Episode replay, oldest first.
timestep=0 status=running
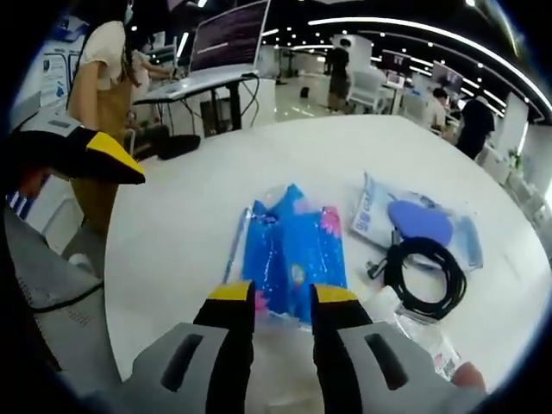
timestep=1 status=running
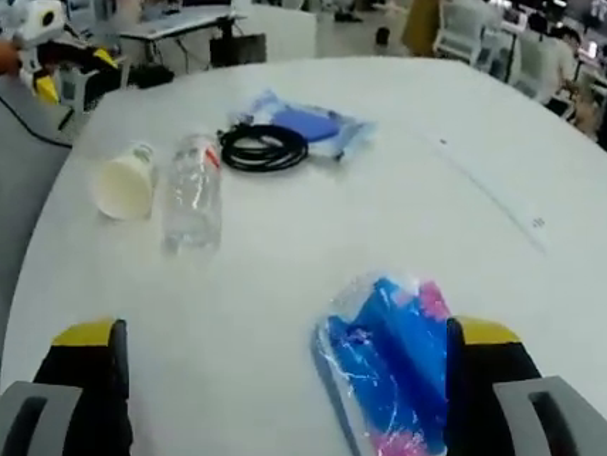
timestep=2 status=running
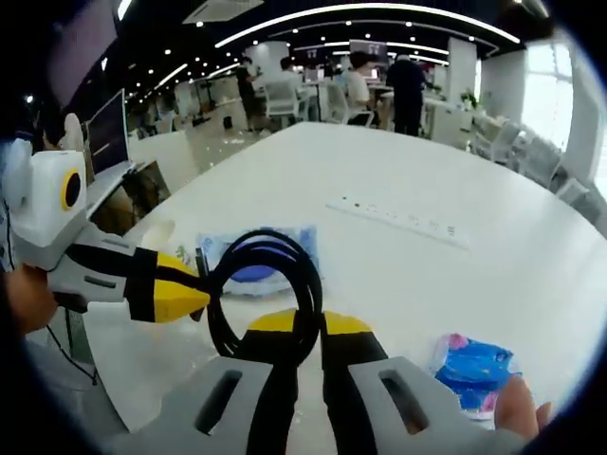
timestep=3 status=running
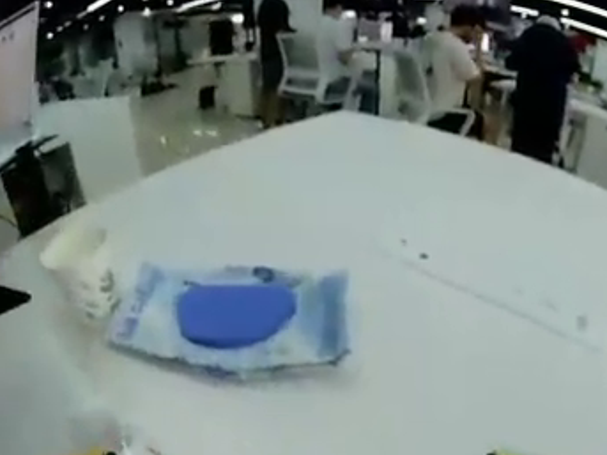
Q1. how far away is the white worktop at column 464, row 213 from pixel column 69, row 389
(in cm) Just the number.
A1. 52.7

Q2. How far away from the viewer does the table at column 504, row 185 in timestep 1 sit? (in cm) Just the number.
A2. 35.2

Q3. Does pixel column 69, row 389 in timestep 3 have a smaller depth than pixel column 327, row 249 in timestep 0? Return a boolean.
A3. False

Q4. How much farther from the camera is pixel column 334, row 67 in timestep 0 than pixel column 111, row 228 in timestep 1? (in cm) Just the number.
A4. 209.8

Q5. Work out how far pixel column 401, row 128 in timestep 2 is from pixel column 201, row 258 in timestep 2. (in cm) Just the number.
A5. 264.9

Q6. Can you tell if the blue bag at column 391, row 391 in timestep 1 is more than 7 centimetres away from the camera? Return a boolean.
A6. True

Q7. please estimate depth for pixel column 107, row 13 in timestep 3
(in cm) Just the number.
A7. 429.8

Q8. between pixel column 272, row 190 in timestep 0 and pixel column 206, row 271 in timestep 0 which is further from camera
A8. pixel column 272, row 190 in timestep 0

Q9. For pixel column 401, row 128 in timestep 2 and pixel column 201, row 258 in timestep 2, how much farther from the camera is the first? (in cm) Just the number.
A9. 198.4

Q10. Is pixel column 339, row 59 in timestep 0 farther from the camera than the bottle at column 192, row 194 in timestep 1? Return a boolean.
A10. True

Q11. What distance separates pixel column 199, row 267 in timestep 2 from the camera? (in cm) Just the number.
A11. 14.5

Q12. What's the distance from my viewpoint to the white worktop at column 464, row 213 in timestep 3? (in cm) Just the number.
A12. 51.0

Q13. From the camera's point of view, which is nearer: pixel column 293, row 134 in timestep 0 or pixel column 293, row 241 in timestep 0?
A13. pixel column 293, row 241 in timestep 0

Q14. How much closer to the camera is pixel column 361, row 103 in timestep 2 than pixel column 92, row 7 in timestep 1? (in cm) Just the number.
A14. 56.3

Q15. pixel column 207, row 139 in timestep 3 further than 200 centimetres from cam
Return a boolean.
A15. True

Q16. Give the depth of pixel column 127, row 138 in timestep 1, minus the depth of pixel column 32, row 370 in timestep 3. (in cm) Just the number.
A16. 15.6

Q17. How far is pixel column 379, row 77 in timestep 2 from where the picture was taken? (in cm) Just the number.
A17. 236.3

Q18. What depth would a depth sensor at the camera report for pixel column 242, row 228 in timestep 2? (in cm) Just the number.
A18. 37.0

